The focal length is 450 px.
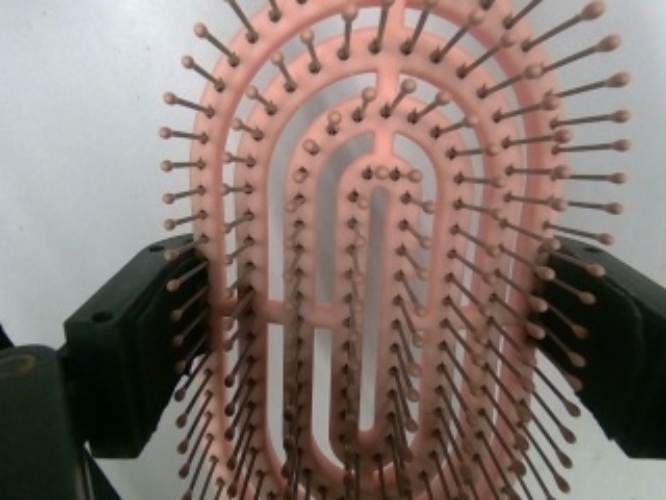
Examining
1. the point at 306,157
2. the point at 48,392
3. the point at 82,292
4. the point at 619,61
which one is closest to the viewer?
the point at 48,392

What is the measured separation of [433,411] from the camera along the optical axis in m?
0.088

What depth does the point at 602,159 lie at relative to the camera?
13.9cm

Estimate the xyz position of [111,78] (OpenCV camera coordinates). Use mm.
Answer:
(-70, -54, 142)

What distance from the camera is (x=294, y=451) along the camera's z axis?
92mm

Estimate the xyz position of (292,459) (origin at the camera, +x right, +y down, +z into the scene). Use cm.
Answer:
(-0.8, 4.3, 9.3)

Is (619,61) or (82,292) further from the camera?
(82,292)

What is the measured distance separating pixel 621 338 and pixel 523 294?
16mm

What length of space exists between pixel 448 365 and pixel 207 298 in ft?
0.155

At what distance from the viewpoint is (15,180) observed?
0.151 meters

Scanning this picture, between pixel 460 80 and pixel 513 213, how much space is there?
2.4cm

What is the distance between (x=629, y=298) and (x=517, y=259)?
17mm

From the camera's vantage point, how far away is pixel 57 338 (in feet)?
0.533

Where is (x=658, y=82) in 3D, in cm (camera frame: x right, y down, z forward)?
(9.6, -5.0, 13.3)

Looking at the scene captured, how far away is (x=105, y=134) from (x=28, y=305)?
69 mm

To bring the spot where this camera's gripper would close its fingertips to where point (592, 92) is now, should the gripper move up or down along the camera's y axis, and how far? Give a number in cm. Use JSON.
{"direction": "up", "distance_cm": 5.4}

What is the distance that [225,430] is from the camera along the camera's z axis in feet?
0.287

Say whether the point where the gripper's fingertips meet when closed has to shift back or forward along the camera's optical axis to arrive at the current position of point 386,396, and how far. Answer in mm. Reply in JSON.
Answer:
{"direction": "back", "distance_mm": 24}

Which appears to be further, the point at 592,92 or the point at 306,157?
the point at 592,92

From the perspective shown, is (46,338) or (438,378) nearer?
(438,378)

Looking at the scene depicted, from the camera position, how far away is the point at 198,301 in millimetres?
83

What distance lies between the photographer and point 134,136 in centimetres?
14.5

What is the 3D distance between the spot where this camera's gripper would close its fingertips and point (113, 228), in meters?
0.093

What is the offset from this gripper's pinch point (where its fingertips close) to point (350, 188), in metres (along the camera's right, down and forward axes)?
(-0.005, -0.017, -0.034)

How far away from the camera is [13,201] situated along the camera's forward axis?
0.152 meters

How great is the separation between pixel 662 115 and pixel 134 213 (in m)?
0.169

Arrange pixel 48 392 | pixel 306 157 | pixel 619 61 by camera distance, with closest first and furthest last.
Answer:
1. pixel 48 392
2. pixel 306 157
3. pixel 619 61
